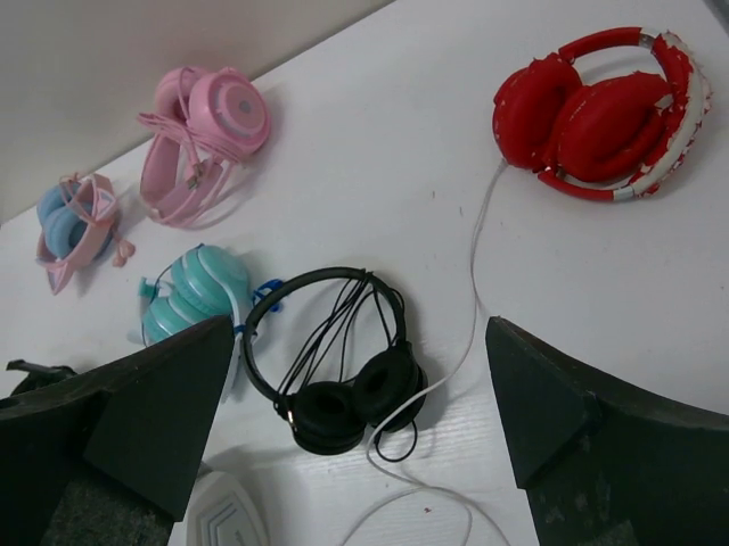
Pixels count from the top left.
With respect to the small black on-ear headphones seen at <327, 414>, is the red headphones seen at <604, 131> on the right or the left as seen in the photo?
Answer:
right
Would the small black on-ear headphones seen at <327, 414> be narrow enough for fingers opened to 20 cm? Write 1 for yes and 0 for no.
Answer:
1
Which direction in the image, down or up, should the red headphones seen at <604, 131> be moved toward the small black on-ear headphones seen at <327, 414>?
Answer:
down
